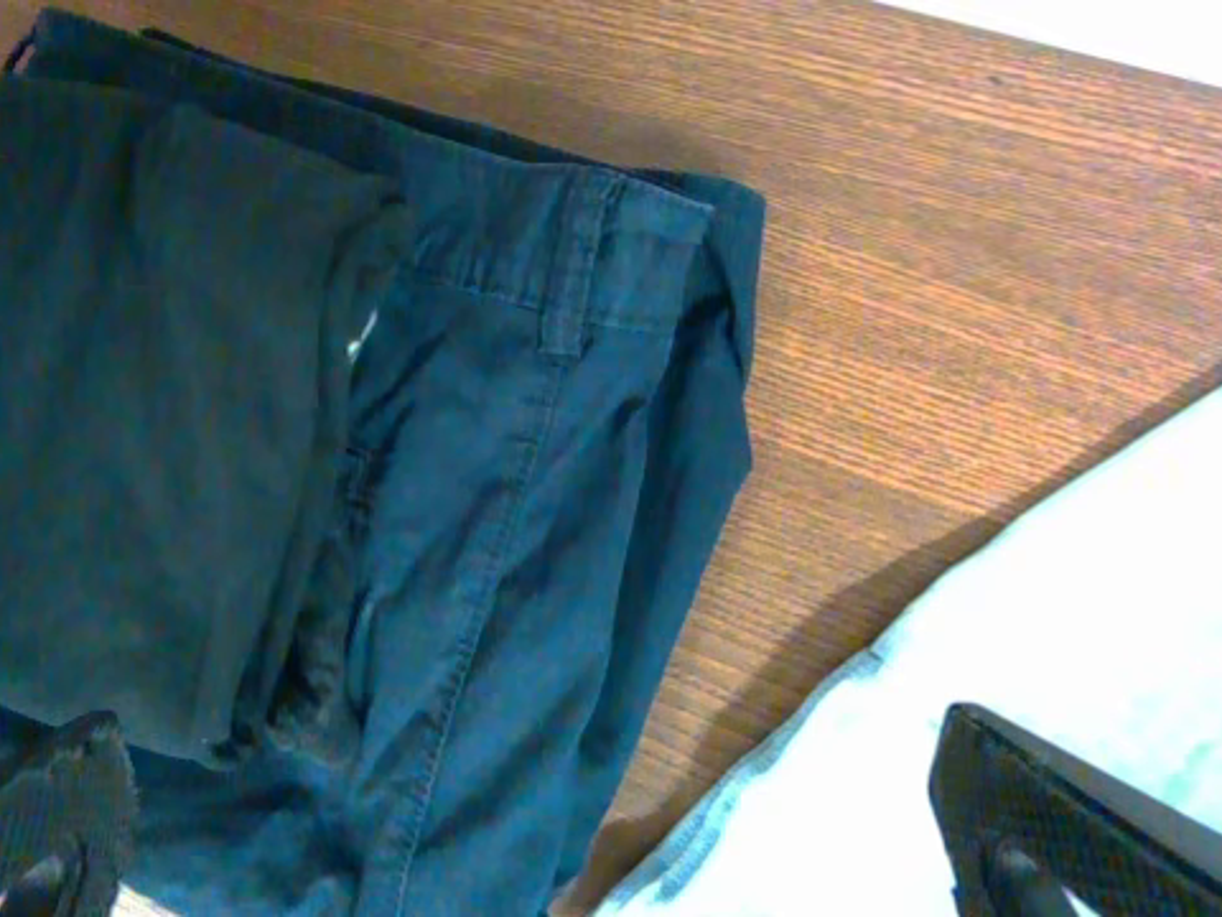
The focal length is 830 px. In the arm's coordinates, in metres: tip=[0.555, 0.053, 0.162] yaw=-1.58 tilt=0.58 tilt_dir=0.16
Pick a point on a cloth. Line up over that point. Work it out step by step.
Cloth: pixel (1139, 625)
Spot straight below the gripper: (592, 642)
Offset right in the image ≈ 0.157 m
Offset up in the image ≈ 0.003 m
Image right, in the arm's axes = (cos(yaw), sin(yaw)) = (cos(-1.58), sin(-1.58)) = (-0.009, -1.000)
Image up, in the arm's axes = (-sin(yaw), cos(yaw)) = (1.000, -0.009)
Move = offset right × image right + offset up × image up = 0.157 × (-0.009, -1.000) + 0.003 × (1.000, -0.009) = (0.002, -0.157) m
Goal = tip + move = (0.555, 0.053) + (0.002, -0.157) = (0.557, -0.104) m
Length of the move = √(0.002² + (-0.157)²) = 0.157 m
Lined up already (within 0.02 m)? 0.157 ≥ 0.02, so no
